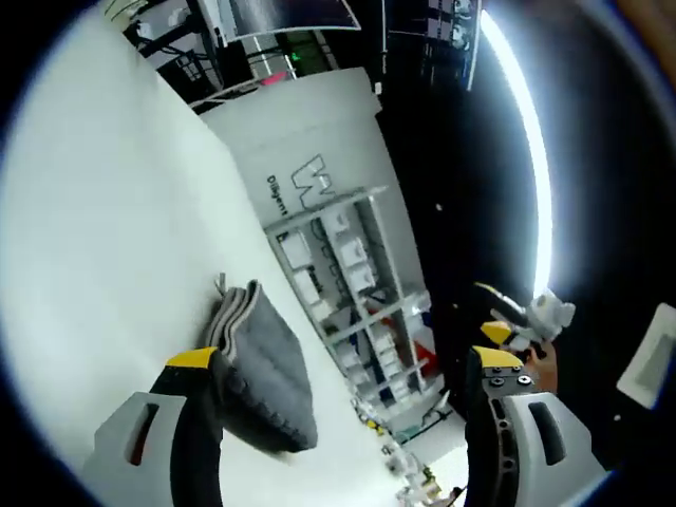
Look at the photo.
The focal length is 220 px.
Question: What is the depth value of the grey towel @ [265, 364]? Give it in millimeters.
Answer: I'd estimate 196 mm.

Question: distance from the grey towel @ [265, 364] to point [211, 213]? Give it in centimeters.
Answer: That's roughly 30.4 cm.

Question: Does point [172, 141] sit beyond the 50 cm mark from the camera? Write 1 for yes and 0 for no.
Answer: 0

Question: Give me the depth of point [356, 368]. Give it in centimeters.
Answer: Roughly 321.8 cm.

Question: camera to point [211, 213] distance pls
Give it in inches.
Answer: Somewhere near 14.5 in.

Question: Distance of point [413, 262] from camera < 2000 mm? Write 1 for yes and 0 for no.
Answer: 0

